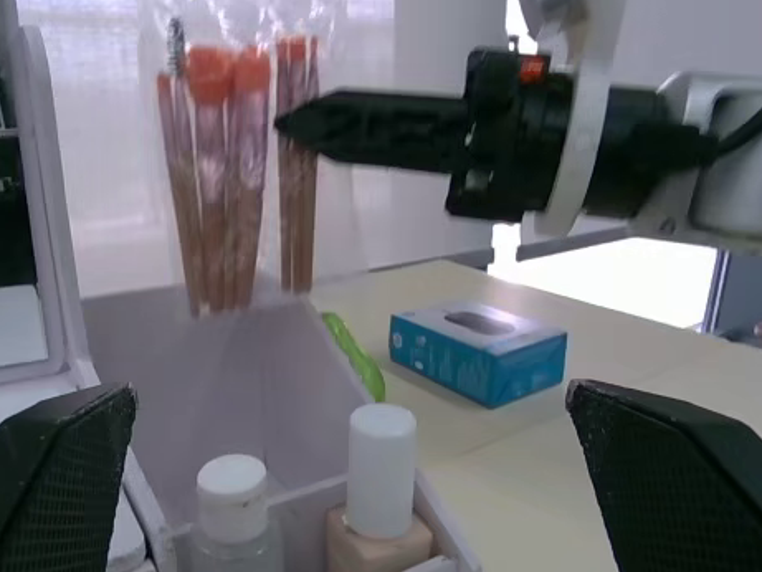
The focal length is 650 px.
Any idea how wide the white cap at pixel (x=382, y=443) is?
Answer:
about 2.5 cm
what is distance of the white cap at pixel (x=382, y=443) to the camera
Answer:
about 23.4 cm
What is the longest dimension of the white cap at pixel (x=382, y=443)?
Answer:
about 5.3 cm
